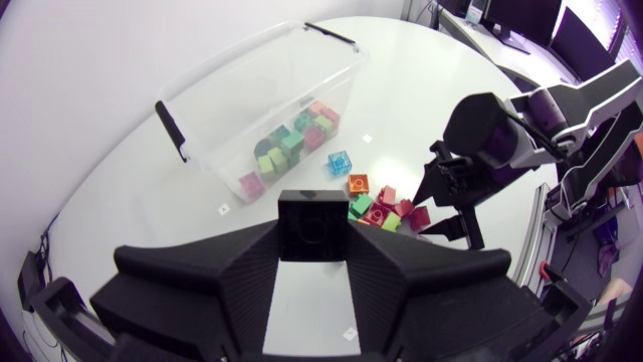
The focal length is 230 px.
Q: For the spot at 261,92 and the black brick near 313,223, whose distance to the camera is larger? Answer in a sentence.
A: That's the spot at 261,92.
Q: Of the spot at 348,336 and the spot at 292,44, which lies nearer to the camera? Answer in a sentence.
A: That would be the spot at 348,336.
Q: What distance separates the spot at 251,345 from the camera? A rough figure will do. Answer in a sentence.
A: It's 6 cm away.
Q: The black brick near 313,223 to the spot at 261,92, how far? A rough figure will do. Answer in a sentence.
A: The distance is about 37 cm.
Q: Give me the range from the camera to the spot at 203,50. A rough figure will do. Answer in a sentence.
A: The depth is 52 cm.
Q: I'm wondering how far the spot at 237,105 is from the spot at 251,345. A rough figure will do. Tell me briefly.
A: About 40 cm, straight-line.
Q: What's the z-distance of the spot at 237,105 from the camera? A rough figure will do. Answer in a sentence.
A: The spot at 237,105 sits about 39 cm away.
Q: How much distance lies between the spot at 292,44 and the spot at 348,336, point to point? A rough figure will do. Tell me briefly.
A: Roughly 50 cm in a straight line.
